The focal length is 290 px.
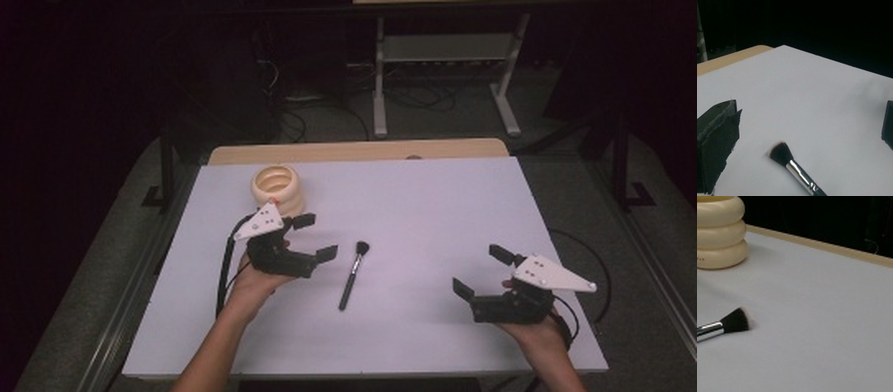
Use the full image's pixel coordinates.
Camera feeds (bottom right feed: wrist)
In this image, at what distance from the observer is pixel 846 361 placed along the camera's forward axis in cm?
26.7

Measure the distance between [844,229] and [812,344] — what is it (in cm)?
156.7

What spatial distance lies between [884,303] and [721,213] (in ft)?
0.839

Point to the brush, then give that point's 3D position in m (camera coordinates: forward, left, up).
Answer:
[719, 327], at (0.300, 0.080, -0.035)

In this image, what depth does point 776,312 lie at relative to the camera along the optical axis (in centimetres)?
34.4

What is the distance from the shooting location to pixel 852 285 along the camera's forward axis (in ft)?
1.335

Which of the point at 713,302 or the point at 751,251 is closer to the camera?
the point at 713,302

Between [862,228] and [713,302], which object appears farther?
[862,228]

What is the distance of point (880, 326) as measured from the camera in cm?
32.1

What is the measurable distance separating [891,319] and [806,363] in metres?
0.125

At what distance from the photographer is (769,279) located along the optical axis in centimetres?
42.6

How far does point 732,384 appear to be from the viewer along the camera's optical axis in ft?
0.790

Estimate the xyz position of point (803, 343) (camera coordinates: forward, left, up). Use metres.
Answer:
(0.292, -0.008, -0.050)

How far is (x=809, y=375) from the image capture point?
25.1cm

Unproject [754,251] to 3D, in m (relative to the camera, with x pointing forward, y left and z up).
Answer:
(0.530, 0.072, 0.076)

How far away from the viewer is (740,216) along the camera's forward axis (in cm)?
44.4

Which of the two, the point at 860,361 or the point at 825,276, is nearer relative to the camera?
the point at 860,361

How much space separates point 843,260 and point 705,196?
0.246 meters
